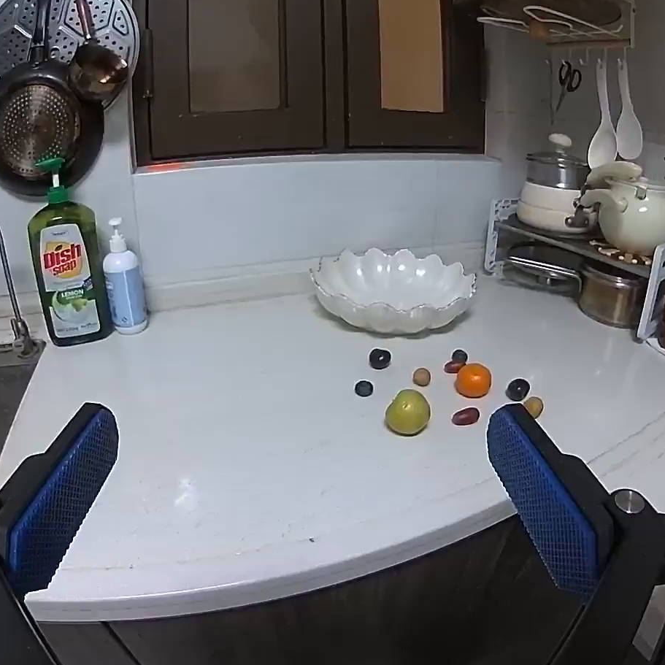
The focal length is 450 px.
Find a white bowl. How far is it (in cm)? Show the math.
Position in the image: (374, 291)
Endpoints: (315, 288), (473, 295)
Apparent size = sqrt((473 - 315)**2 + (295 - 288)**2) = 158 px
Physical size ~ 27.1 cm
Distance from the camera = focal length * physical size / apparent size = 450 * 27.1 / 158 = 77.2 cm
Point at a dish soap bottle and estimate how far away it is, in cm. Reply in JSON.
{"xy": [61, 232], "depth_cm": 60.2}
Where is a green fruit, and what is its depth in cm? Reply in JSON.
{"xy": [406, 413], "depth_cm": 44.9}
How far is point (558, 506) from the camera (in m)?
0.071
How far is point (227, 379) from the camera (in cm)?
57.4
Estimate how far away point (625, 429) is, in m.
0.417
